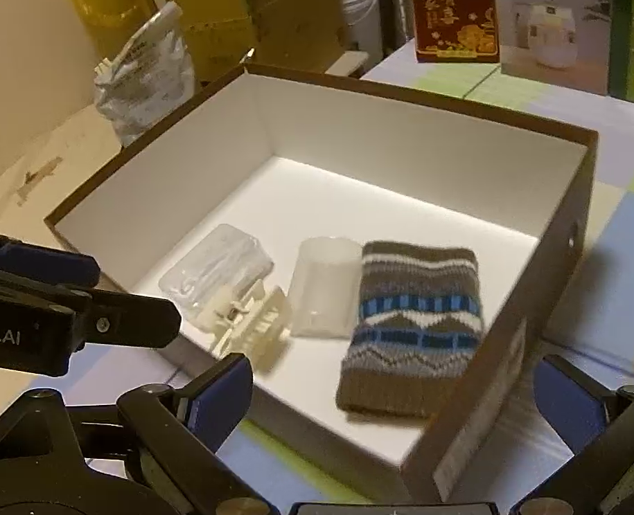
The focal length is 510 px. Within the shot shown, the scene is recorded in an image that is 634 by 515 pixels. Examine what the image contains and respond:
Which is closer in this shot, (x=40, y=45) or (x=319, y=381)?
(x=319, y=381)

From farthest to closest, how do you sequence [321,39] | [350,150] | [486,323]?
1. [321,39]
2. [350,150]
3. [486,323]

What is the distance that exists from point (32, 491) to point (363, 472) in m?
0.19

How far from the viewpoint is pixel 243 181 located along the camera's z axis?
537mm

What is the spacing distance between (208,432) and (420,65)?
609mm

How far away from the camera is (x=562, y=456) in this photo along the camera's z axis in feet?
0.90

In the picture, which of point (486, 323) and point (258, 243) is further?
point (258, 243)

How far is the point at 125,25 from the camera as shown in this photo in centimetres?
137.3

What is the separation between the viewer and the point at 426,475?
21.5cm

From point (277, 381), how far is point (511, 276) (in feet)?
0.62

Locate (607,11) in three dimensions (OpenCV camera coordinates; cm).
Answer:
(28.7, -25.2, 42.3)

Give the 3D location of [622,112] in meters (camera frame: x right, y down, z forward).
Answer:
(0.323, -0.156, 0.470)

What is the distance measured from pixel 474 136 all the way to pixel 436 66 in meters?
0.30

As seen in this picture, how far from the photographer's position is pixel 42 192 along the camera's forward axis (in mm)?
1278

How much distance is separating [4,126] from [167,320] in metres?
1.58

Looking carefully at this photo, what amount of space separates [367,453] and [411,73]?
1.744 feet

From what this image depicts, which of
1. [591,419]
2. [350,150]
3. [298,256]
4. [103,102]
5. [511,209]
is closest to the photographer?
[591,419]

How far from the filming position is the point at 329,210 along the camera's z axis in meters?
0.48

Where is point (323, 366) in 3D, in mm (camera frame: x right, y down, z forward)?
(4, 78, 368)

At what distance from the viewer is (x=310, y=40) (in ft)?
4.28

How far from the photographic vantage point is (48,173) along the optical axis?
134.1cm

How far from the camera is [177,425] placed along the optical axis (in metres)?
0.08

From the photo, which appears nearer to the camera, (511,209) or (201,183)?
(511,209)
